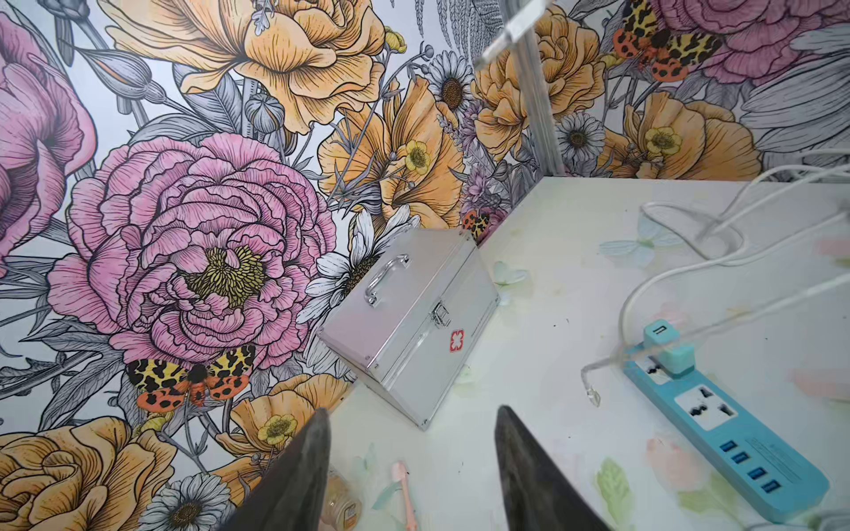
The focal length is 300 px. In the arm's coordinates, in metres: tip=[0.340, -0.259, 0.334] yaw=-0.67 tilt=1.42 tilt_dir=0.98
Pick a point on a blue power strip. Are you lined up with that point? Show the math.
Blue power strip: pixel (766, 469)
Spot straight below the gripper: below the image
Error right in the image ≈ 0.177 m
Error up in the image ≈ 0.057 m
Image right, in the arm's axes = (cos(yaw), sin(yaw)) = (cos(-0.67), sin(-0.67)) = (0.784, -0.621)
Image up, in the arm's axes = (-sin(yaw), cos(yaw)) = (0.621, 0.784)
Move = error right × image right + error up × image up = 0.177 × (0.784, -0.621) + 0.057 × (0.621, 0.784) = (0.174, -0.065) m
New position = tip + move = (0.340, -0.259) + (0.174, -0.065) = (0.514, -0.324) m
Length of the move = √(0.174² + (-0.065)²) = 0.186 m
Lined up (within 0.02 m)? 0.186 ≥ 0.02, so no
